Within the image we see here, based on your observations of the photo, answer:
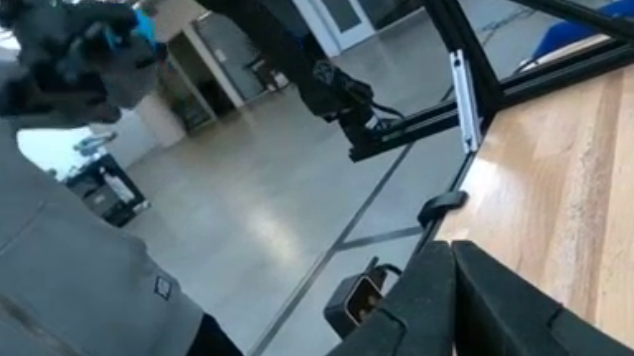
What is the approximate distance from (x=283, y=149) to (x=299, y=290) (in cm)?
275.6

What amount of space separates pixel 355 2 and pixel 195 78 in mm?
1713

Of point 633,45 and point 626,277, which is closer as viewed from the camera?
point 626,277

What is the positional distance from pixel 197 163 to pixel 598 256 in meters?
5.202

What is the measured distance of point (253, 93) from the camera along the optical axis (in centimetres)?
535.7

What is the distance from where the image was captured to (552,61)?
736 millimetres

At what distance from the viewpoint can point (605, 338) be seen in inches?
2.41

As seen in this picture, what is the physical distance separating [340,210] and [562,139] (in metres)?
2.652

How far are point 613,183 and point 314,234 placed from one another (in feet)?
8.871

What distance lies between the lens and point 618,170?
0.455 m

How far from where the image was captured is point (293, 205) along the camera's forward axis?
380.2cm

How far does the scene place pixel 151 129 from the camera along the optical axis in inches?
214.29

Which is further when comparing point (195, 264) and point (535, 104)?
point (195, 264)

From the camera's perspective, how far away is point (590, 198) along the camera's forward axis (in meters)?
0.446

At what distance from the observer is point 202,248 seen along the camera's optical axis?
4155mm

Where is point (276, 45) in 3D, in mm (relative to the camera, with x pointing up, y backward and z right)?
(205, -837, -59)

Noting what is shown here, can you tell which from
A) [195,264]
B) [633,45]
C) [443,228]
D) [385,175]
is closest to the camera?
[443,228]

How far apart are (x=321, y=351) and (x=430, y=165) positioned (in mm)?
1384

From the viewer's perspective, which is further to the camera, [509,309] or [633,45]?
[633,45]

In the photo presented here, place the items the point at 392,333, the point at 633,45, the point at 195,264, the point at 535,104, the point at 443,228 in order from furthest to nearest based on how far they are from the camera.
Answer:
the point at 195,264 > the point at 535,104 > the point at 633,45 > the point at 443,228 > the point at 392,333

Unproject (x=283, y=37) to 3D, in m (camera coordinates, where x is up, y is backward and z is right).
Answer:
(0.217, -0.832, -0.049)

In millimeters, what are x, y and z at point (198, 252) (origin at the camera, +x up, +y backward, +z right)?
(-555, -4126, -851)

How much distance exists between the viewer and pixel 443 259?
0.092 meters
